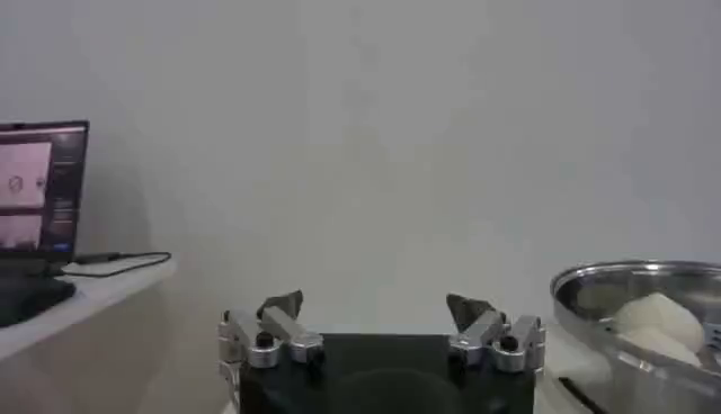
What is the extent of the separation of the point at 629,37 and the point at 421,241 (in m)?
0.464

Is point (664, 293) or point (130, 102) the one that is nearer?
point (664, 293)

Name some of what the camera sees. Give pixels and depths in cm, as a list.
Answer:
- steamer [642,295]: 43.9 cm
- laptop screen [39,186]: 66.4 cm

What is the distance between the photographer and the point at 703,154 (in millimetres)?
583

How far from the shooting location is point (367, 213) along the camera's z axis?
70.0 centimetres

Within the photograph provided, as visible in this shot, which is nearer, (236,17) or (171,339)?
(236,17)

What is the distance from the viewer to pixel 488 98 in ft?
2.071

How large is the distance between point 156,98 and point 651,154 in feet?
2.964

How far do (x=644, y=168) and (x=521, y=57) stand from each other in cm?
27.2

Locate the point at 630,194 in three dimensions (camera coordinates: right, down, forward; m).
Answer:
(0.454, -0.023, 0.615)

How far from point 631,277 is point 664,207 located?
259mm

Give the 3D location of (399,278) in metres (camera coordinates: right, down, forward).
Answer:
(0.079, 0.135, 0.709)

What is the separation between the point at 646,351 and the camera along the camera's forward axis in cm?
26.0

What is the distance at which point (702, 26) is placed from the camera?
552mm

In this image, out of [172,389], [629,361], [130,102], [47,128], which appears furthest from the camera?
[172,389]

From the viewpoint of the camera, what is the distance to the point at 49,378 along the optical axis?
905 millimetres

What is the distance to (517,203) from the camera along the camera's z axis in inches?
25.59

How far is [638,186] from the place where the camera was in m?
0.611
